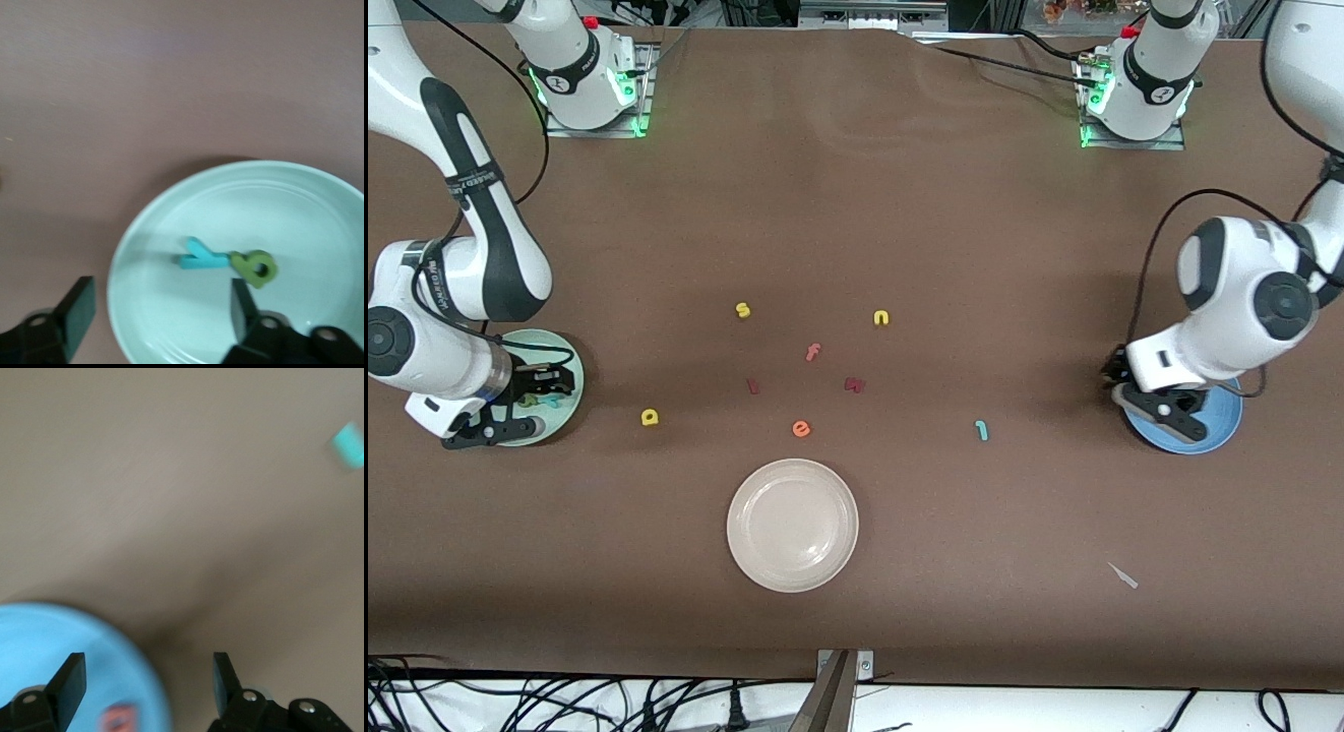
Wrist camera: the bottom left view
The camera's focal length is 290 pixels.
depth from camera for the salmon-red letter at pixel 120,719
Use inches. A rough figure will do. Approximately 9 inches.
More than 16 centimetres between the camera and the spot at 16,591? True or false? true
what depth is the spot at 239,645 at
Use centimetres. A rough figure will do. That's 24 centimetres.
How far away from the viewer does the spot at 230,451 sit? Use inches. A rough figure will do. Around 9 inches.
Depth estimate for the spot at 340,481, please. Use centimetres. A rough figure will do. Its depth is about 24 centimetres.
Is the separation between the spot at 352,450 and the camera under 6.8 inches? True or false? false
